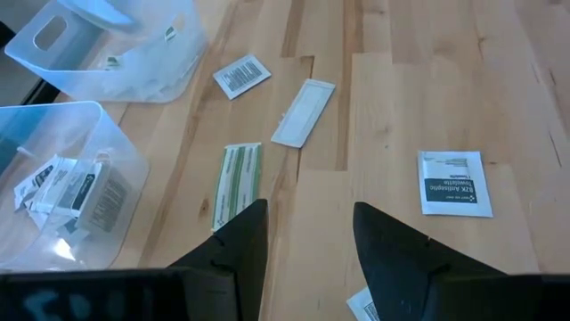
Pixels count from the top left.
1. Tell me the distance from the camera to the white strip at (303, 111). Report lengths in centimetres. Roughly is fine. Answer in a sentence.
The image puts the white strip at (303, 111) at a depth of 30cm.
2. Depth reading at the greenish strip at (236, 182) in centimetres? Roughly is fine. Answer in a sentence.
Along the camera's viewing axis, the greenish strip at (236, 182) is 27cm out.
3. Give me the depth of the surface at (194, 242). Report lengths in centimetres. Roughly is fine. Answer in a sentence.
The distance between the lens and the surface at (194, 242) is 25cm.
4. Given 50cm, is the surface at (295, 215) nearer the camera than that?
yes
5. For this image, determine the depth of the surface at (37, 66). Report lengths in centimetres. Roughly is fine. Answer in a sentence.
The surface at (37, 66) is at a depth of 35cm.
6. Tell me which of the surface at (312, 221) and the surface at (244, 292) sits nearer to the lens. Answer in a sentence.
Out of the surface at (312, 221) and the surface at (244, 292), closest to the camera is the surface at (244, 292).
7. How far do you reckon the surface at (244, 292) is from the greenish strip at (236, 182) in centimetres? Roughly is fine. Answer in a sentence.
The distance from the surface at (244, 292) to the greenish strip at (236, 182) is 21cm.
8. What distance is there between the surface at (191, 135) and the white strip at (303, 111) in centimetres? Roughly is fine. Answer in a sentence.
The actual distance between the surface at (191, 135) and the white strip at (303, 111) is close to 12cm.
